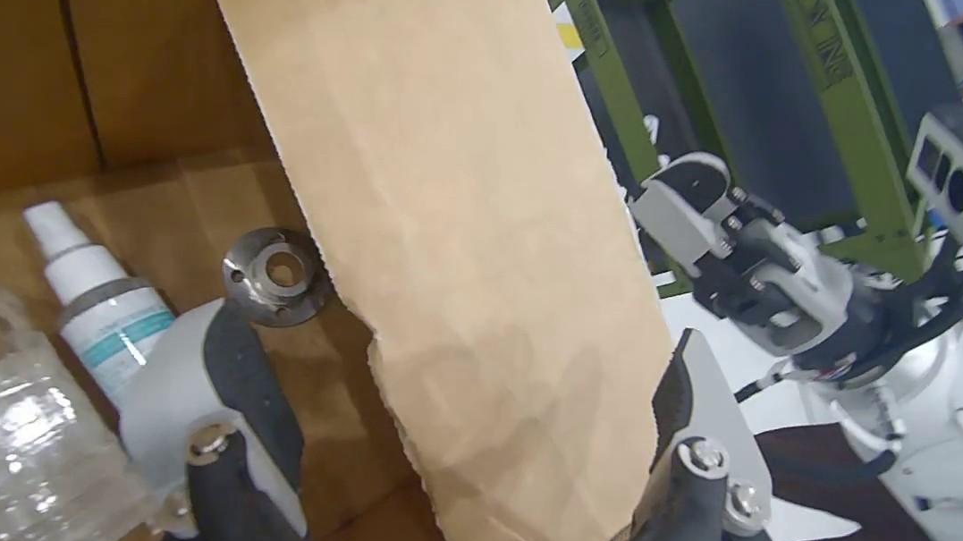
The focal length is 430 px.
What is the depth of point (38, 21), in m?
0.117
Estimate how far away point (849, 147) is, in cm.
59.9
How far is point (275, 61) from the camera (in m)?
0.129
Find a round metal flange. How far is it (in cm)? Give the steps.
Pixel: (275, 276)
Opposite edges: (255, 230), (294, 324)
Size in pixels = √((294 - 255)² + (324 - 230)²) = 102 px
Real size ≈ 5.9 cm
Distance from the camera = focal length × real size / size in pixels = 430 × 5.9 / 102 = 24.9 cm
